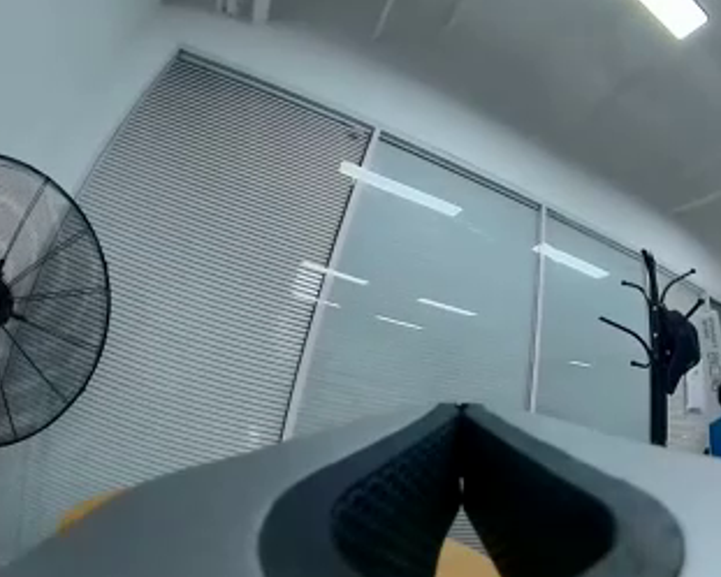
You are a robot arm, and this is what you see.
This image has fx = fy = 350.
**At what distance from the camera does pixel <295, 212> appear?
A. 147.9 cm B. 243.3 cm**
A

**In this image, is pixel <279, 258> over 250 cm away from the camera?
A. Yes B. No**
B

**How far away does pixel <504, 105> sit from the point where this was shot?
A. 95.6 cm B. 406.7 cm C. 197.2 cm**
C

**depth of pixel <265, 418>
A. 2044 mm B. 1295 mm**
B

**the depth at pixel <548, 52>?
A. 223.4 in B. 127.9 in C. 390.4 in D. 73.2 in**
D

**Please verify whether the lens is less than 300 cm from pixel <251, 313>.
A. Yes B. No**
A

